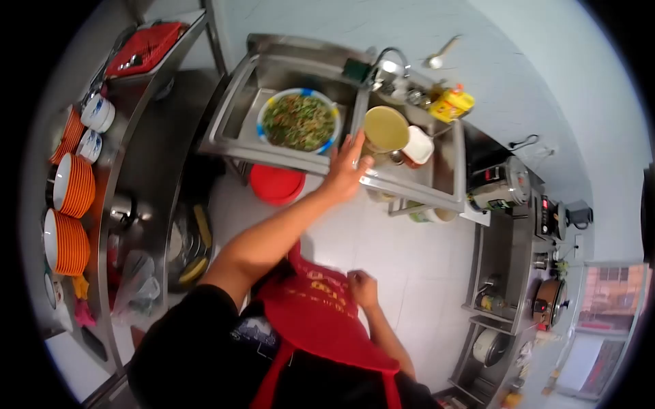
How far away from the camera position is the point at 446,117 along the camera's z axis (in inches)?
35.01

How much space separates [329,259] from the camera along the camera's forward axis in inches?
58.98

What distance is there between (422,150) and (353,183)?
2.895 ft

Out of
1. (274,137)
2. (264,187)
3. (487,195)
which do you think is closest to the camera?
(274,137)

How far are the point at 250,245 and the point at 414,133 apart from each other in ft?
3.561

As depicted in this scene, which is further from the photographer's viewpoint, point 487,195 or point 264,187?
point 487,195

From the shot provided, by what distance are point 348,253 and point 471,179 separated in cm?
114.7

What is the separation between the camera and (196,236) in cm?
110.6

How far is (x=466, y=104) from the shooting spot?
75.3 cm

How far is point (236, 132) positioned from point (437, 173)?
104.3 cm

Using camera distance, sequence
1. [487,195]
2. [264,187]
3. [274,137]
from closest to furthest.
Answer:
1. [274,137]
2. [264,187]
3. [487,195]

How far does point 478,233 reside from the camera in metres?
1.801

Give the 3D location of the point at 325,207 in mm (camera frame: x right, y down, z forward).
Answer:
(-26, -16, 398)

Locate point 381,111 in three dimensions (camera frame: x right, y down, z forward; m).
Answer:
(0.204, -0.502, 0.910)

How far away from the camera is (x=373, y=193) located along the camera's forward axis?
162.9 cm

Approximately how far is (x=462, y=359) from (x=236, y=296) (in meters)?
2.617

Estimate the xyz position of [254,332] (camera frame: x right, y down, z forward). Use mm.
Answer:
(-97, 134, 200)

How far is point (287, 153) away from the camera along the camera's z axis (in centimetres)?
75.6

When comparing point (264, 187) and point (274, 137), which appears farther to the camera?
point (264, 187)

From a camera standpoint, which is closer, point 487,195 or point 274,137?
point 274,137

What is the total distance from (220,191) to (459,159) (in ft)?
4.514

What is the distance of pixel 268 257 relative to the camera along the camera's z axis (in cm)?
35.3

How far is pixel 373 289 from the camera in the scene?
537 millimetres
